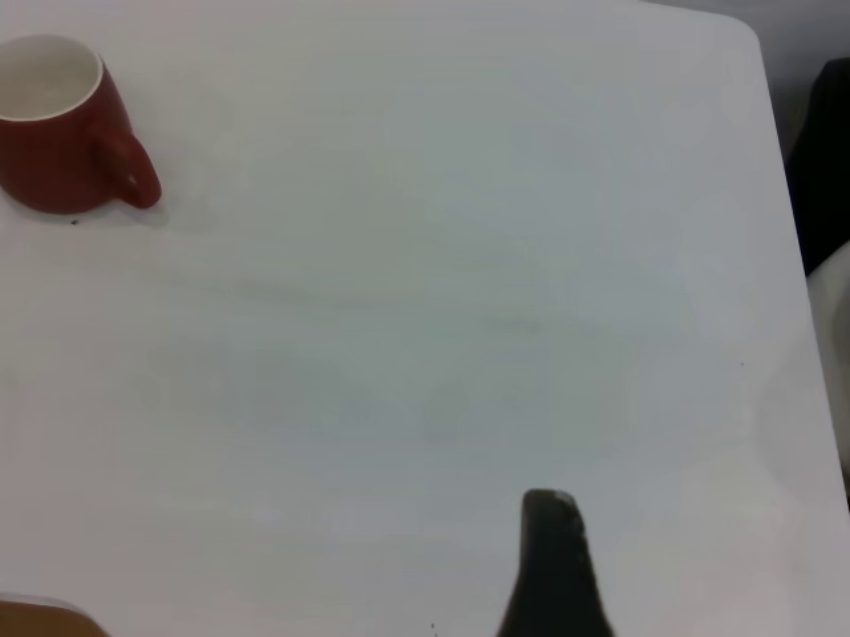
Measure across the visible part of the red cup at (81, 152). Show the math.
Actual span: about 11.0 cm
Edges: (81, 43), (81, 212)
Span in pixels = 212 - 43 = 169 px
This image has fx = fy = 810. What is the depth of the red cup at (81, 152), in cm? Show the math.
Distance from the camera = focal length * actual span / span in pixels = 810 * 11.0 / 169 = 52.7 cm
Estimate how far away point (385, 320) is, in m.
0.541
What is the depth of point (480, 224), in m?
0.590
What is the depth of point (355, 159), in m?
0.612
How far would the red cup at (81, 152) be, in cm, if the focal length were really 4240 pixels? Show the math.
Distance from the camera = focal length * actual span / span in pixels = 4240 * 11.0 / 169 = 276.0 cm
